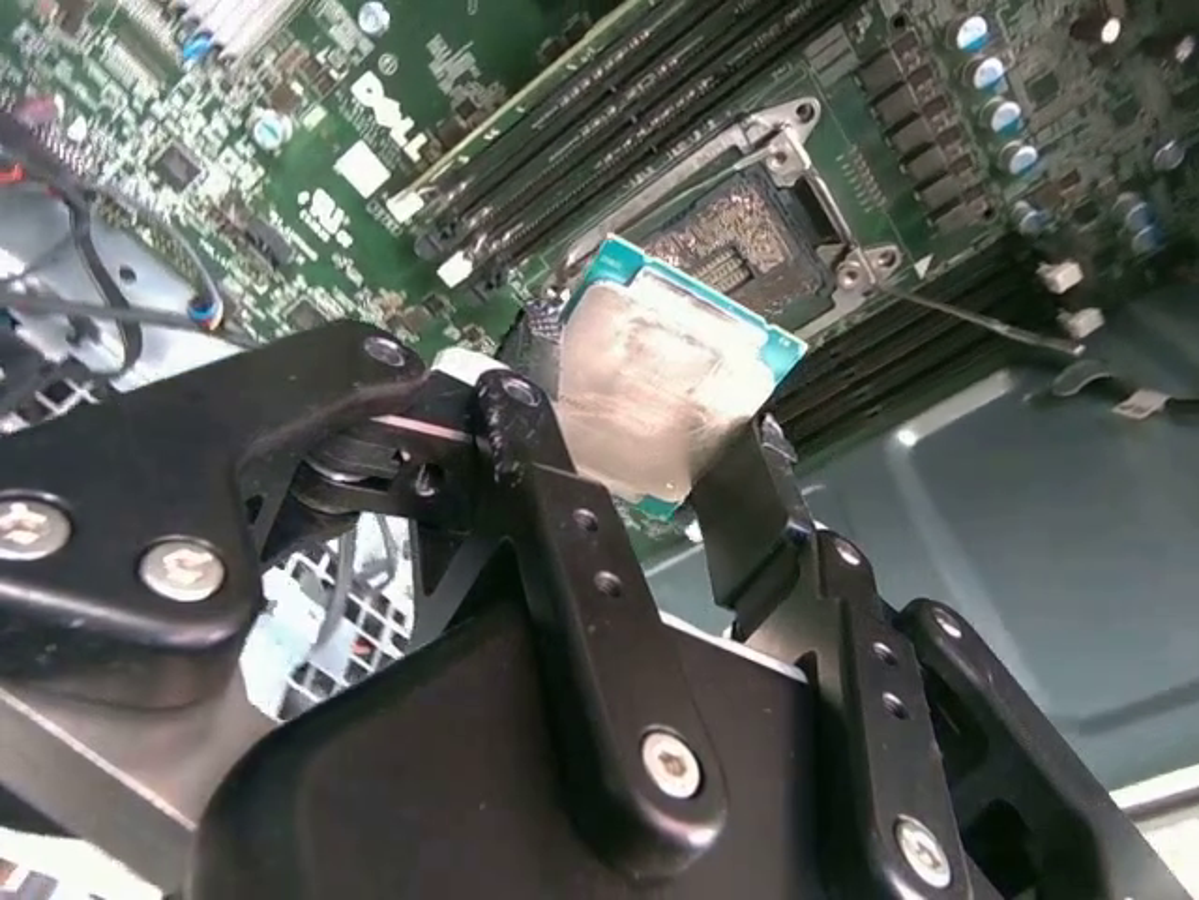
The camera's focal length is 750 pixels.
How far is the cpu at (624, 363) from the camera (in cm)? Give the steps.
True size: about 4.1 cm
Edge pixels: (562, 324), (731, 432)
Size in the image = sqrt((731 - 562)^2 + (432 - 324)^2) = 201 px
Depth = focal length * true size / size in the image = 750 * 4.1 / 201 = 15.3 cm
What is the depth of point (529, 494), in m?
0.089
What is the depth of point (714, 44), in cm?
20.4
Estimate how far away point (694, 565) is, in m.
0.302
